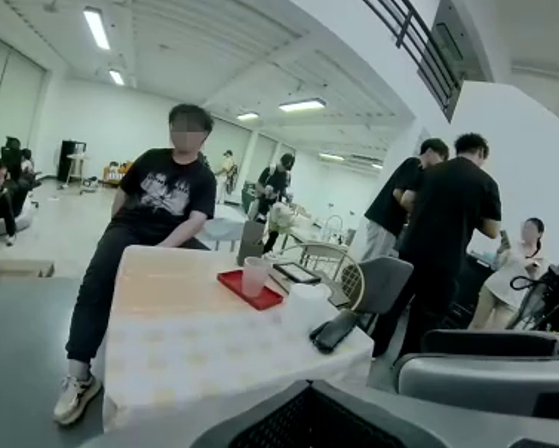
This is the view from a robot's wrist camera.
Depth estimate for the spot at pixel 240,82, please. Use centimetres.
411.2 cm.
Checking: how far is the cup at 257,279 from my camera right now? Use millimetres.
617 mm.
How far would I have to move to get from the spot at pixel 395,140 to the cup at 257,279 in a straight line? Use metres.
3.058 m.
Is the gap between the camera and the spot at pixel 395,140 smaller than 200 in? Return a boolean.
True
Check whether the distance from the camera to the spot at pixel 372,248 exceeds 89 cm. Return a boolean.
True
